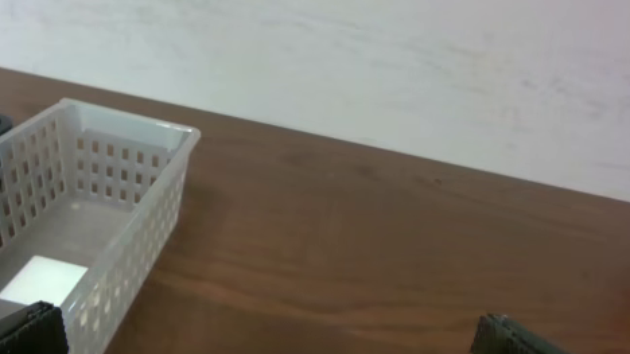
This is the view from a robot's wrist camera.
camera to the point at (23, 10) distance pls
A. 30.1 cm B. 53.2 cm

B

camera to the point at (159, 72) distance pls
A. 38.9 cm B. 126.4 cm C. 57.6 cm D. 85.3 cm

C

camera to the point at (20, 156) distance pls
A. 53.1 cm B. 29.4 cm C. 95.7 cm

B

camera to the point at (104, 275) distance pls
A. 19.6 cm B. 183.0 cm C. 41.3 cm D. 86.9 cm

A

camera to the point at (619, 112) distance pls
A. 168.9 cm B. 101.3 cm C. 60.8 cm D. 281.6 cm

C

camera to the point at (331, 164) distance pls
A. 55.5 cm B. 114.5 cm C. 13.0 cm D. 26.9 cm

A

